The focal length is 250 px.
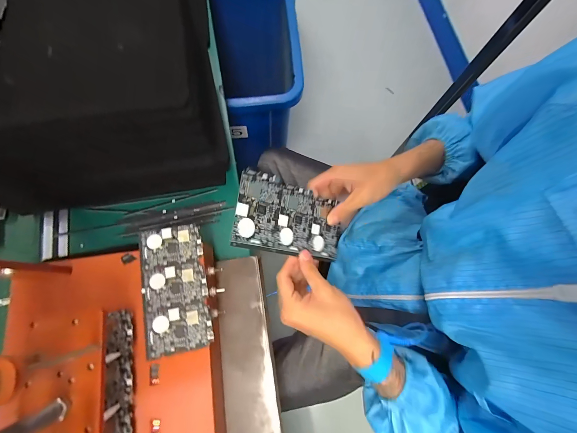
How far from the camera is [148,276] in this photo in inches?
13.73

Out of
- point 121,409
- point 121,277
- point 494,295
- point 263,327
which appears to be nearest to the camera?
point 494,295

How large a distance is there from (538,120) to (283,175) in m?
0.49

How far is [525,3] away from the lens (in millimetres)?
420

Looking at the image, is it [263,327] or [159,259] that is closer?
[159,259]

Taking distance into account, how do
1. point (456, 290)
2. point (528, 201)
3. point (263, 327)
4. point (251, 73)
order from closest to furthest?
1. point (528, 201)
2. point (456, 290)
3. point (263, 327)
4. point (251, 73)

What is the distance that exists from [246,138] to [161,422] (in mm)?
719

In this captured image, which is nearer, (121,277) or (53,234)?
(121,277)

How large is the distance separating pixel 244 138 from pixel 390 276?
0.61m

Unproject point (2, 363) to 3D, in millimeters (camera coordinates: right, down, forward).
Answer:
(-193, 99, 172)

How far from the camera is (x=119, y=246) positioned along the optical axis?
439 mm

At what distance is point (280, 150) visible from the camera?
70.1 cm

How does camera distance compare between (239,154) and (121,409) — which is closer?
(121,409)

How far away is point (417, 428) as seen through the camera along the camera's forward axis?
0.26 m

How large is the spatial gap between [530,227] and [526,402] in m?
0.14

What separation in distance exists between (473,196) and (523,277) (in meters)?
0.10

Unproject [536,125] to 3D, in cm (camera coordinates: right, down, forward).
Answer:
(21.7, -8.0, 22.2)

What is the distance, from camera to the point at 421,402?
0.27m

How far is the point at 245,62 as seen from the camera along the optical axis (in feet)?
3.30

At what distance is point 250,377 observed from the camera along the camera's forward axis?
0.38 meters

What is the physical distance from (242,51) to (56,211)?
84.5 cm

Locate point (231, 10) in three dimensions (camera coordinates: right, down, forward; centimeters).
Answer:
(-19.0, -68.3, 84.4)

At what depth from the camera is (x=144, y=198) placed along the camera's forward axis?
460 millimetres
